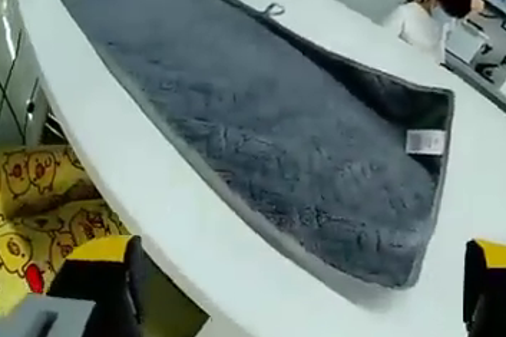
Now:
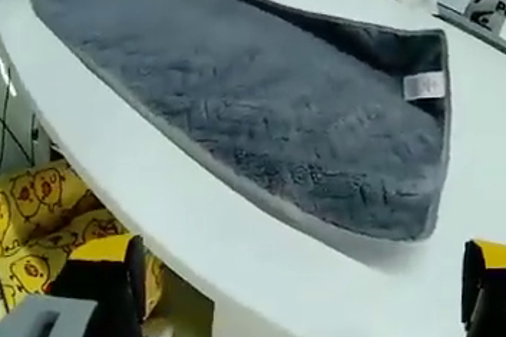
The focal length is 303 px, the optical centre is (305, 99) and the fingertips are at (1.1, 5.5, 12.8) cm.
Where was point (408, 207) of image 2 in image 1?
[397, 257]
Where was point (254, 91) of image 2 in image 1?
[270, 126]
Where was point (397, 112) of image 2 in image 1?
[398, 165]
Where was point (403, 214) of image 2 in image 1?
[392, 263]
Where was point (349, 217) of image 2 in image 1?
[344, 260]
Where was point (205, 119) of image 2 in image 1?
[223, 149]
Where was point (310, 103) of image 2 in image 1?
[320, 147]
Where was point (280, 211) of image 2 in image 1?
[285, 248]
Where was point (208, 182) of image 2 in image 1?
[221, 210]
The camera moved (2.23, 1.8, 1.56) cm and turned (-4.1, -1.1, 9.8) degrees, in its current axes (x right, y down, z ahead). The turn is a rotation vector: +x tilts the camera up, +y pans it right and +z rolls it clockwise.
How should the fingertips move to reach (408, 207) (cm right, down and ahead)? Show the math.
Same point in image 1: (397, 257)
Lens distortion: too large to triangulate
Estimated depth ≈ 19.8 cm
Right of the camera ≈ 7.4 cm
Down from the camera ≈ 7.7 cm
From the fingertips = (right, down, depth) - fingertips = (7.4, 7.7, 19.8) - (1.1, 5.5, 12.8) = (6.3, 2.2, 7.0) cm
If I closed now, would that point be between the fingertips? no
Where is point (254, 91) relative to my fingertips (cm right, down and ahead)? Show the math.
Same point in image 1: (270, 126)
Lens distortion: small
Corrected for the turn = (270, 126) rotated by (4.1, 1.1, -9.8) degrees = (279, 109)
Shift in x = 279 - 254 = 25 px
Pixels from centre = 279 - 305 = -26 px
Depth = (focal length · move right - pixels from centre · move ahead) / shift = (303 · 2.23 - (-26) · 1.56) / 25 = (675.69 - (-40.56)) / 25 = 716.25 / 25 = 28.6 cm
Right of the camera = (x - centre x) · depth / focal length = (254 - 305) · 28.6 / 303 = -4.8 cm
Down from the camera = (y - centre y) · depth / focal length = (91 - 99) · 28.6 / 303 = -0.8 cm
From the fingertips = (right, down, depth) - fingertips = (-4.8, -0.8, 28.6) - (1.1, 5.5, 12.8) = (-5.9, -6.3, 15.8) cm
If I closed now, would that point be between the fingertips? no
